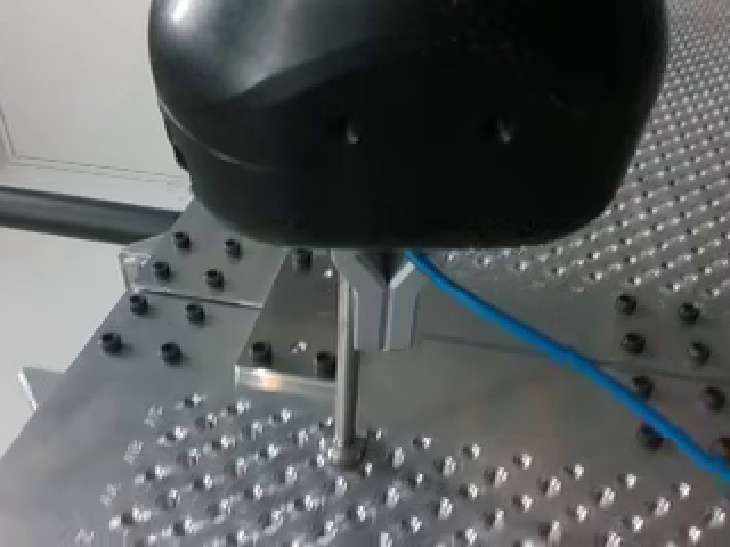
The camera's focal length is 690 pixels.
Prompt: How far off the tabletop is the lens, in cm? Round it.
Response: 23 cm

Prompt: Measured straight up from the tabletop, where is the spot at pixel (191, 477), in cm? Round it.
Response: 0 cm

